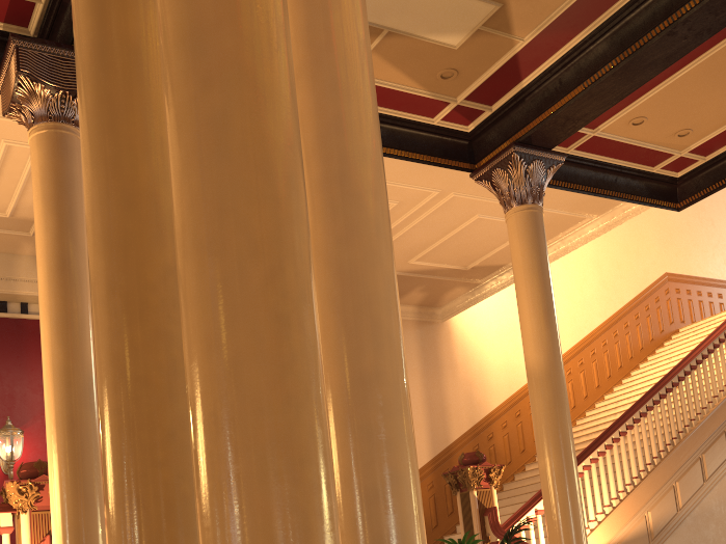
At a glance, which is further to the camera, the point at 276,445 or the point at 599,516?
the point at 599,516

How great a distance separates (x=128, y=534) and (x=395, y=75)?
19.4 ft

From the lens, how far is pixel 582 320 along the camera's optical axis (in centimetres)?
1608

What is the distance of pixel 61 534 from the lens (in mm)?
5619

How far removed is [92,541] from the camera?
563 centimetres

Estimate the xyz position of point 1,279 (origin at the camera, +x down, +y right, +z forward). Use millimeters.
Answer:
(119, -4094, 10612)

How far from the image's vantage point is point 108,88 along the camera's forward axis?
3234mm

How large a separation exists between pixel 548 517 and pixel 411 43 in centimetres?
414

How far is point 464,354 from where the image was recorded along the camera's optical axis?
14458mm

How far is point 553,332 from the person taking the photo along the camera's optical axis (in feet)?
27.3

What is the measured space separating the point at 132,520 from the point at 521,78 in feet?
21.0

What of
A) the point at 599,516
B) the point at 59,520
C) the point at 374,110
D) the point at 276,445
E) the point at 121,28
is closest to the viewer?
the point at 276,445

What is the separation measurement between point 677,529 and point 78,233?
764cm

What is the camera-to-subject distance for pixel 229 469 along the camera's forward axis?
208 cm

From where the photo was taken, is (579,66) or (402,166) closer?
(579,66)

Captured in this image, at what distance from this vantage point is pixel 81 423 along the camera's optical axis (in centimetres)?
589

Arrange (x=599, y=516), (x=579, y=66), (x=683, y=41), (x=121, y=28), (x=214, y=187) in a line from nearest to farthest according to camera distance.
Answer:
1. (x=214, y=187)
2. (x=121, y=28)
3. (x=683, y=41)
4. (x=579, y=66)
5. (x=599, y=516)

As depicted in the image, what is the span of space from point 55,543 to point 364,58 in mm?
3673

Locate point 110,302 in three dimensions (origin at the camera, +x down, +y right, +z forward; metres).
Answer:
(0.10, -0.81, 2.99)

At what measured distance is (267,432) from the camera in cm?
210

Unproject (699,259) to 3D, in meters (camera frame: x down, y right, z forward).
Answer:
(-0.25, 6.73, 18.37)

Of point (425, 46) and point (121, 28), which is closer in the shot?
point (121, 28)

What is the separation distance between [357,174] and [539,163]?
5.52m
